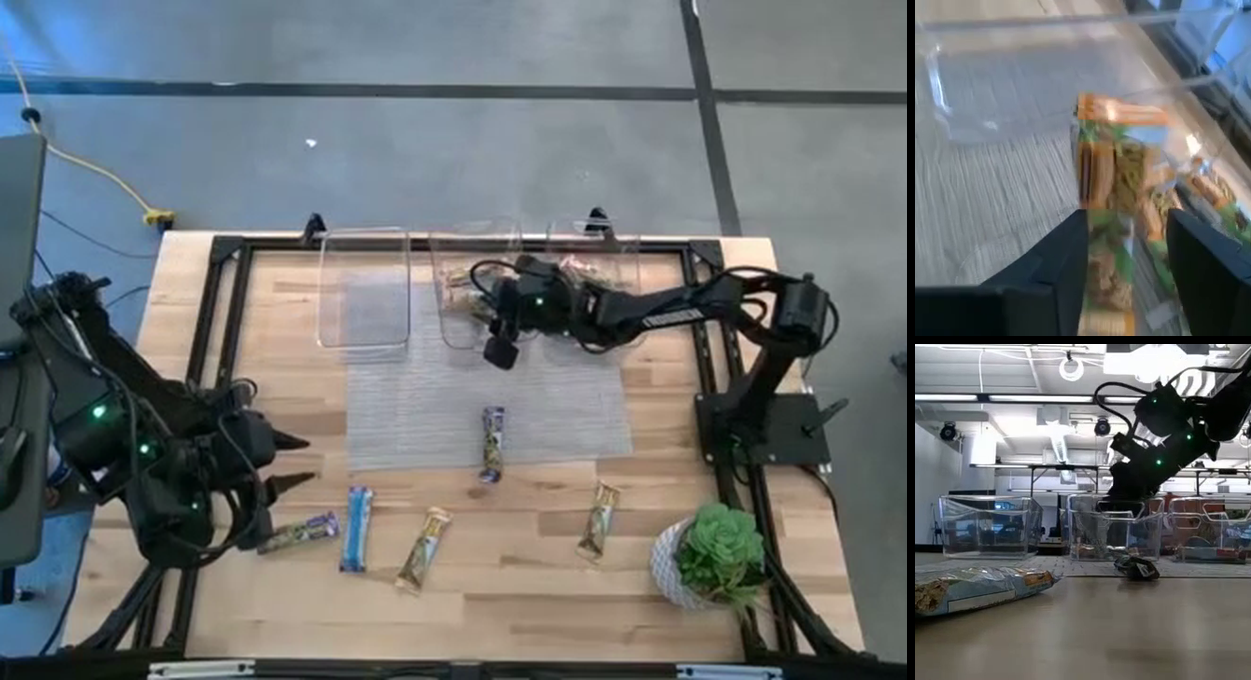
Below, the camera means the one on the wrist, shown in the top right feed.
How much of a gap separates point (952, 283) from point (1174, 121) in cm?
22.4

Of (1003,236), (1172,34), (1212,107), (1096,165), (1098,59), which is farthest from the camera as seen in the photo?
(1172,34)

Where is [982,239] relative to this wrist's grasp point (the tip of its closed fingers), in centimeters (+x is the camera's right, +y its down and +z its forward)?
(-8.0, 2.7, 8.7)

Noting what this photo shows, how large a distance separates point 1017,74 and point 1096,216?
0.750 feet

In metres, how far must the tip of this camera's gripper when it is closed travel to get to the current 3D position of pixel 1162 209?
0.10

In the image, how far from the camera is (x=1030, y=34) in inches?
13.35

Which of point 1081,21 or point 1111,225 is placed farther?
point 1081,21

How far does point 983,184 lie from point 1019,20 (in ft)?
0.74

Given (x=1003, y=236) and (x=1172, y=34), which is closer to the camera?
(x=1003, y=236)

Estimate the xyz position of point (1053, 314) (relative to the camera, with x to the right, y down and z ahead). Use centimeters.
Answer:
(-0.6, 3.0, 6.1)

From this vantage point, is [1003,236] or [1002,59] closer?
[1003,236]

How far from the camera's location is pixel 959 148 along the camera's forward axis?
23.5cm

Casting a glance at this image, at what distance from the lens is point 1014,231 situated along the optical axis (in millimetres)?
201

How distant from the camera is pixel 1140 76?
0.32 meters

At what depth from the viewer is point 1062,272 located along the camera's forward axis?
66 mm

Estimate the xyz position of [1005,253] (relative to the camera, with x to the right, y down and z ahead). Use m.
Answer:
(-0.049, 0.054, 0.192)

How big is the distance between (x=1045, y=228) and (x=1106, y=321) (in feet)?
0.34

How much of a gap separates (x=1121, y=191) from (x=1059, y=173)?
0.436 ft

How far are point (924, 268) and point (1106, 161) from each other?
0.468 feet

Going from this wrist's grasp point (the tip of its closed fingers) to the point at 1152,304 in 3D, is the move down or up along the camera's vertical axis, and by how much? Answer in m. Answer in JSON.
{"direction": "down", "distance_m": 0.065}

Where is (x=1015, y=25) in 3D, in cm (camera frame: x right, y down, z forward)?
(-7.6, -16.1, 34.5)

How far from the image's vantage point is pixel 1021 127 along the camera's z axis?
0.840 feet

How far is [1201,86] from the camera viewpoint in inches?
12.39

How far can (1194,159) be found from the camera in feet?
0.85

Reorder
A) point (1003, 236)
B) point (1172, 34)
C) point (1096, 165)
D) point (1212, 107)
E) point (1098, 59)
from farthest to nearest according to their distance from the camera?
point (1172, 34) → point (1098, 59) → point (1212, 107) → point (1003, 236) → point (1096, 165)

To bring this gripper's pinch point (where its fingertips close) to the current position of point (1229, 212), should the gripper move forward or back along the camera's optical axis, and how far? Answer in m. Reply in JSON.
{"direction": "forward", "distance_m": 0.101}

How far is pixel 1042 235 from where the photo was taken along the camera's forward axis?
202 mm
